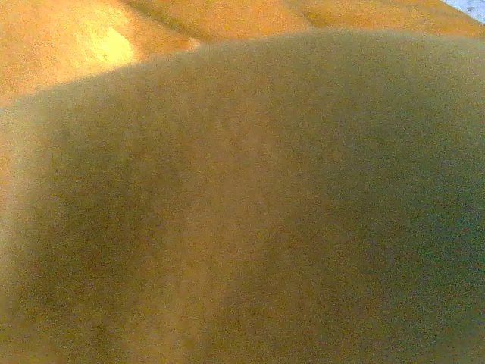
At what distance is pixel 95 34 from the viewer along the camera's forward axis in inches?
5.32

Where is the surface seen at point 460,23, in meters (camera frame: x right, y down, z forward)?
(0.114, -0.085, 0.155)

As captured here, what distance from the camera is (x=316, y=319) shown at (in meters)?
0.054

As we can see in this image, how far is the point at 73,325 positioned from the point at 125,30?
0.124m

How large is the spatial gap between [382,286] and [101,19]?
152 millimetres

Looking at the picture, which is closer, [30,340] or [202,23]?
[30,340]

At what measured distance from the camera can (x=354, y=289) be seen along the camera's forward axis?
55 millimetres

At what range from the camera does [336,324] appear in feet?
0.176

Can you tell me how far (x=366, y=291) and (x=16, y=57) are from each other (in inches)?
6.81

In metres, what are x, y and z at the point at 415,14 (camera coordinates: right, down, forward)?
(0.093, -0.093, 0.159)

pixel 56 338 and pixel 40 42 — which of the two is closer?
pixel 56 338

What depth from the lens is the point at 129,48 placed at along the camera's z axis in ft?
0.435

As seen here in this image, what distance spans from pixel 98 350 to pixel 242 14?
0.146m

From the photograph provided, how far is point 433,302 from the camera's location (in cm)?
5.4

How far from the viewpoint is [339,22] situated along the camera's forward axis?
0.551 feet

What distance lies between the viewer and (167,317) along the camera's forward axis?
0.055 meters
